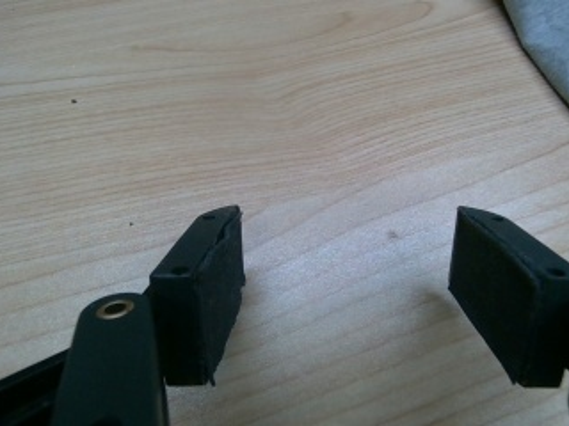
the surface at [276, 185] z-depth = 129 mm
the surface at [434, 174] z-depth = 129 mm
the surface at [91, 162] z-depth = 137 mm
the surface at [379, 268] z-depth = 112 mm
the surface at [560, 119] z-depth = 141 mm
